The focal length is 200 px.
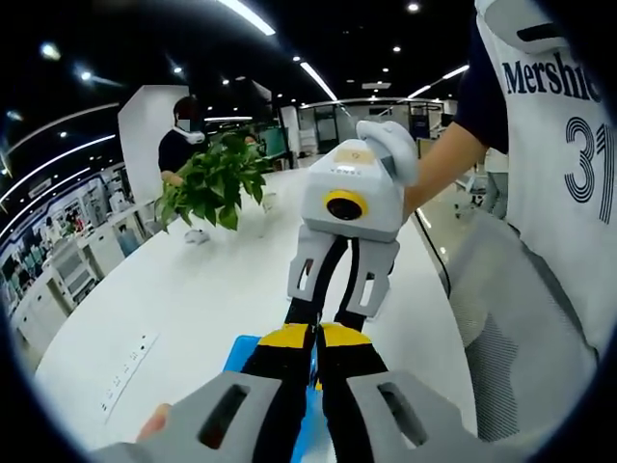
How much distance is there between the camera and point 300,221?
2.360ft

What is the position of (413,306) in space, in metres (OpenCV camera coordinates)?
(0.182, 0.133, 0.317)

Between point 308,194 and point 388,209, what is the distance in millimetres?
55

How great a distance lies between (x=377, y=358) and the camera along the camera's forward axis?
0.070m

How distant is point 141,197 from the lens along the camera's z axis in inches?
91.13

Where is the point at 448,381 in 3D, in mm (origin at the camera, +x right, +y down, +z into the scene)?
(189, 206, 174)

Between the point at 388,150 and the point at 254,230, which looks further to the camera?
the point at 254,230

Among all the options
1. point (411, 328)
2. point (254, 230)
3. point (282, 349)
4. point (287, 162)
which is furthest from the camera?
point (287, 162)

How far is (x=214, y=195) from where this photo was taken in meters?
0.520

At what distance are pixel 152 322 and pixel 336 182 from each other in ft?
1.666

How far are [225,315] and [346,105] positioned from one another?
6562 mm

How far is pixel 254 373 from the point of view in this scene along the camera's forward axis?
0.058m

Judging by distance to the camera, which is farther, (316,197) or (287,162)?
(287,162)

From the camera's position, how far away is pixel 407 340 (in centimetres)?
25.9

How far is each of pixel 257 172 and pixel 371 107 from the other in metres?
6.259

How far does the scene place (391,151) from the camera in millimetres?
125

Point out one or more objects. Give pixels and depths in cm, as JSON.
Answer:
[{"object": "potted plant", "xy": [212, 183], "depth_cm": 48.3}, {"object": "person", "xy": [178, 144], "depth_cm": 109.1}]

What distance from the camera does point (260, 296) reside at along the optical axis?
1.322 ft
